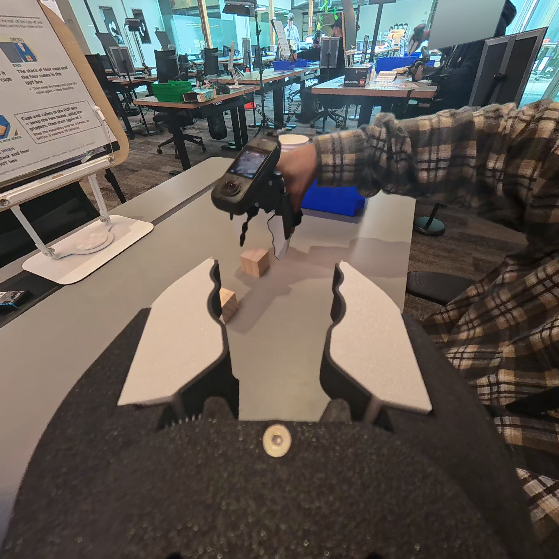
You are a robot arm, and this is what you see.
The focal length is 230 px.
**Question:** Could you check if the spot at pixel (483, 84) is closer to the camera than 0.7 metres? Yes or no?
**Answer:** No

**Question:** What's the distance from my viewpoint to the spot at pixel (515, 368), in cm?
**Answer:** About 27.2 centimetres

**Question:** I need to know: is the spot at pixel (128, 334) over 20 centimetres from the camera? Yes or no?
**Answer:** No

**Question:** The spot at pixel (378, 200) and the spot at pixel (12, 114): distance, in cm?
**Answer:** About 73.1 centimetres

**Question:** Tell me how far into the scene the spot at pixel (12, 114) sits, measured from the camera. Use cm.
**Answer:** About 35.1 centimetres

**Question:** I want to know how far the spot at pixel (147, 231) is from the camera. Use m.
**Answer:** About 0.560 metres

